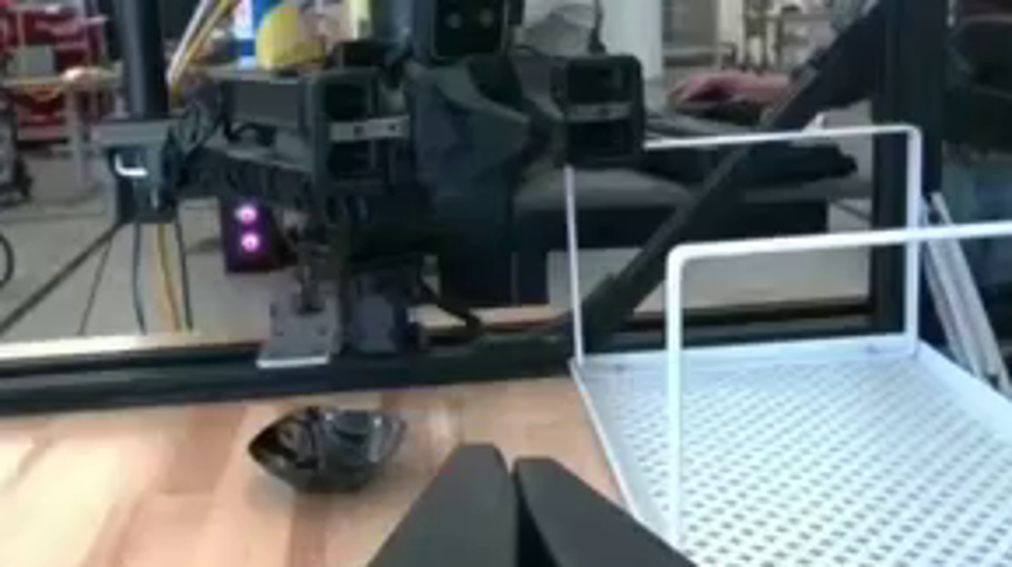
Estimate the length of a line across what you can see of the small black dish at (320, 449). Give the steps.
Actual size ≈ 7.1 cm
Edges: (254, 444), (390, 455)
Size in pixels = √((390 - 254)² + (455 - 444)²) = 136 px
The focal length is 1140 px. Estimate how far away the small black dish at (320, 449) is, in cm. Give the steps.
Depth = focal length × actual size / size in pixels = 1140 × 7.1 / 136 = 59.5 cm
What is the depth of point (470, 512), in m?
0.090
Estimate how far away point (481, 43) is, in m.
0.565
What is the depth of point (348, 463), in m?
0.537
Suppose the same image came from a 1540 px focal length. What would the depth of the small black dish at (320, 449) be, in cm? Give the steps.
Depth = focal length × actual size / size in pixels = 1540 × 7.1 / 136 = 80.4 cm
